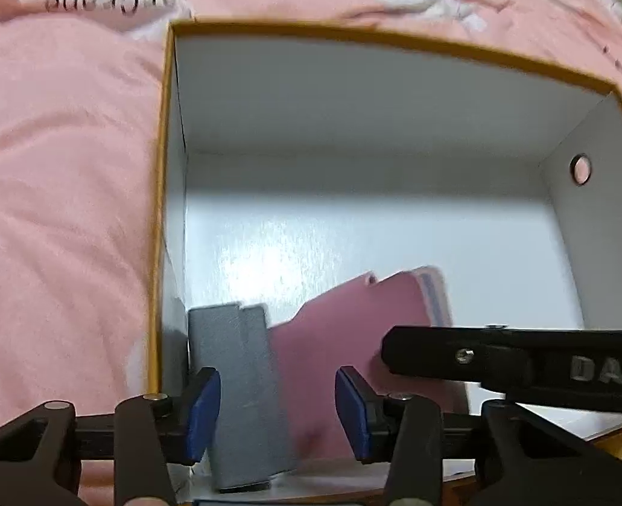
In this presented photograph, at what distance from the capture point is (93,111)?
0.708 ft

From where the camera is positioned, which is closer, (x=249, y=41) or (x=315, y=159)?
(x=249, y=41)

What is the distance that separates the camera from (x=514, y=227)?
0.969 ft

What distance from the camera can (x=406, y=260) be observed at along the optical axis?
283mm

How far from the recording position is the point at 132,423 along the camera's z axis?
0.265 feet

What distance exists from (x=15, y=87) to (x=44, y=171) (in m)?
0.08

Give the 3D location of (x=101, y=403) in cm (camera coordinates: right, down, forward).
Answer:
(-7.8, 5.7, 14.8)

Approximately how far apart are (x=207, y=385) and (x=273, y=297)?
0.14 m

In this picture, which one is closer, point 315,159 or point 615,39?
point 315,159

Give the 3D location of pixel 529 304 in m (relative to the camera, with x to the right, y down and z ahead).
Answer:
(0.148, 0.033, 0.276)

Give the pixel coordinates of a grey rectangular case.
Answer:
[244, 393]

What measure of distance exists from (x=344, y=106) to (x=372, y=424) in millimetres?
193

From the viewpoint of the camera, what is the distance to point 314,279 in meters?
0.27

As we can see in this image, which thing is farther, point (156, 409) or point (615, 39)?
point (615, 39)

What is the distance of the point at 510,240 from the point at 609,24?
0.70 metres

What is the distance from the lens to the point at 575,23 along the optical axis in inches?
23.00

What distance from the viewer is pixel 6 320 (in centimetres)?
12.8

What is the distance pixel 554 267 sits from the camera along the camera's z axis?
290 mm

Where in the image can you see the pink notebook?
(355, 333)
